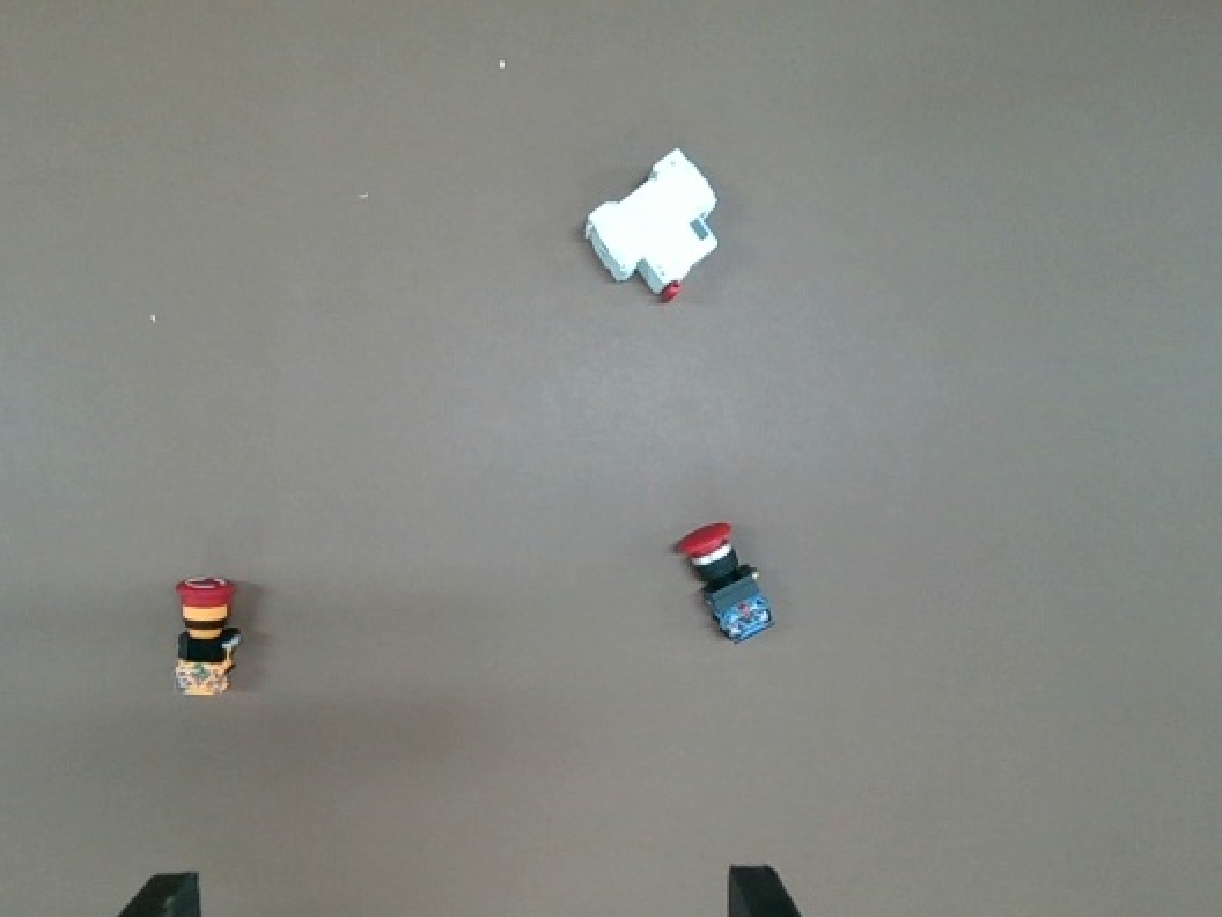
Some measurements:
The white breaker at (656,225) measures 8.3 cm across.
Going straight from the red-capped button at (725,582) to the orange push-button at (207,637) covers 35.7 cm.
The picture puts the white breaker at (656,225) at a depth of 57.9 cm.
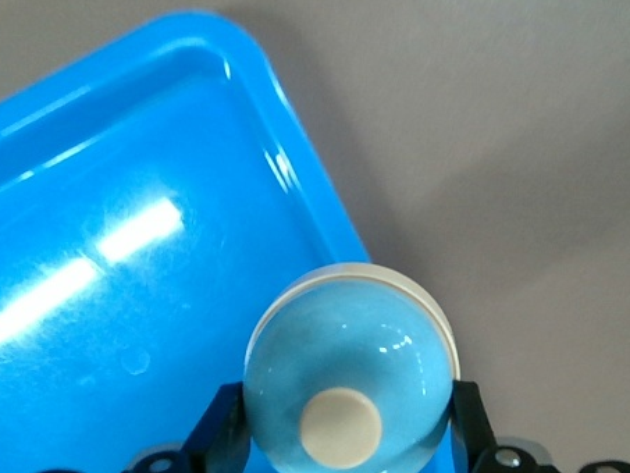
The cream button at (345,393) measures 1.9 cm across.
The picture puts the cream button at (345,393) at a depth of 12.3 cm.
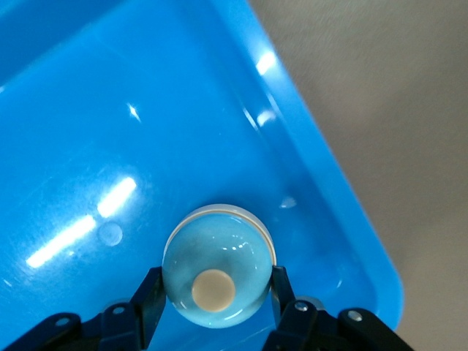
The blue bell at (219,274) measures 5.3 cm across.
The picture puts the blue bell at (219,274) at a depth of 12.3 cm.
